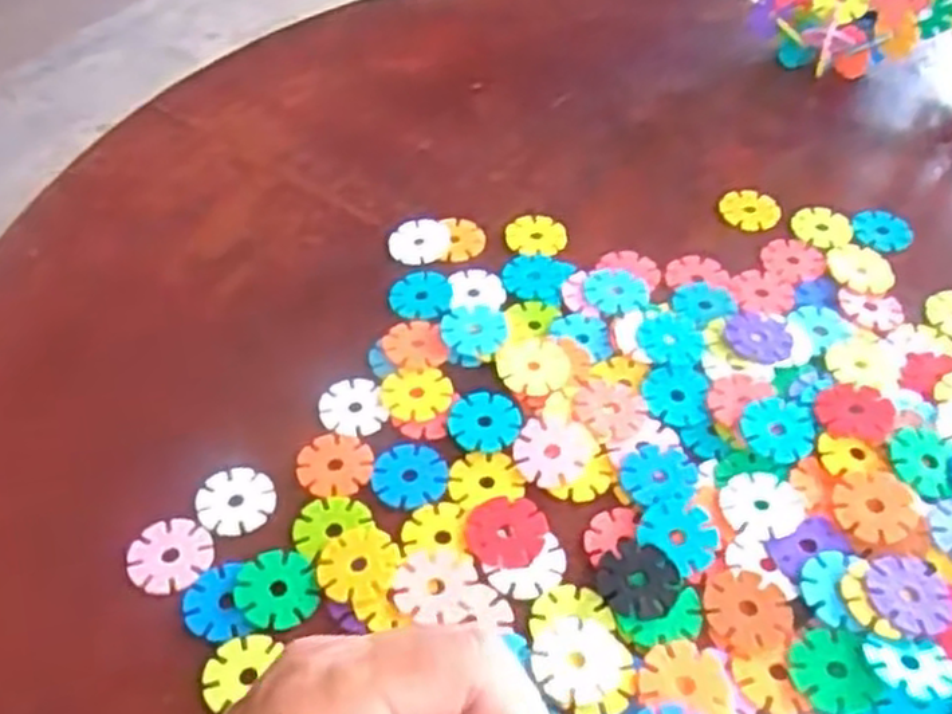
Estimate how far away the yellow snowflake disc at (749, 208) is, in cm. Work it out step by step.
Opposite edges: (718, 200), (778, 221)
Physical span ≈ 3.5 cm
Apparent span = sqrt((778 - 718)^2 + (221 - 200)^2) = 64 px
Focal length ≈ 960 px
Depth = focal length * physical span / apparent span = 960 * 3.5 / 64 = 52.5 cm
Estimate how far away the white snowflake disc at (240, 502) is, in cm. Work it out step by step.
Opposite edges: (194, 501), (277, 501)
Physical span ≈ 3.5 cm
Apparent span = 277 - 194 = 83 px
Depth = focal length * physical span / apparent span = 960 * 3.5 / 83 = 40.5 cm
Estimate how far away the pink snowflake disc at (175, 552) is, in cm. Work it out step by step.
Opposite edges: (125, 556), (214, 556)
Physical span ≈ 3.5 cm
Apparent span = 214 - 125 = 89 px
Depth = focal length * physical span / apparent span = 960 * 3.5 / 89 = 37.8 cm
